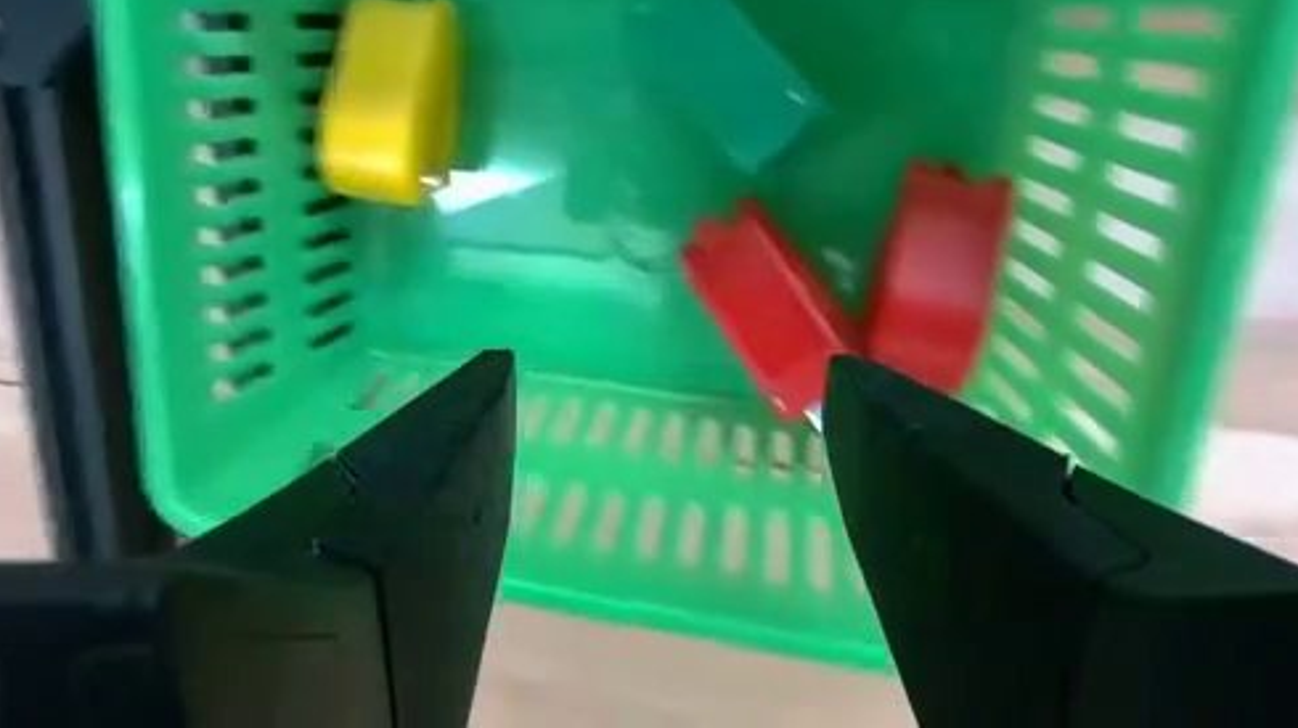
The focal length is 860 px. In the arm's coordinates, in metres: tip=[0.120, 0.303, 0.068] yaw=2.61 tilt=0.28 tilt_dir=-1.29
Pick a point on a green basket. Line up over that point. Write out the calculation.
Green basket: pixel (1225, 93)
Where the gripper would land: (705, 324)
Error right in the picture ≈ 0.062 m
Error up in the picture ≈ 0.040 m
Picture right, in the arm's axes = (cos(yaw), sin(yaw)) = (cos(2.61), sin(2.61)) = (-0.862, 0.507)
Picture up, in the arm's axes = (-sin(yaw), cos(yaw)) = (-0.507, -0.862)
Move = error right · picture right + error up · picture up = 0.062 · (-0.862, 0.507) + 0.040 · (-0.507, -0.862) = (-0.074, -0.003) m
Target = tip + move = (0.120, 0.303) + (-0.074, -0.003) = (0.046, 0.300) m
Length of the move = √((-0.074)² + (-0.003)²) = 0.074 m
Lined up before moving (within 0.02 m)? 0.074 ≥ 0.02, so no
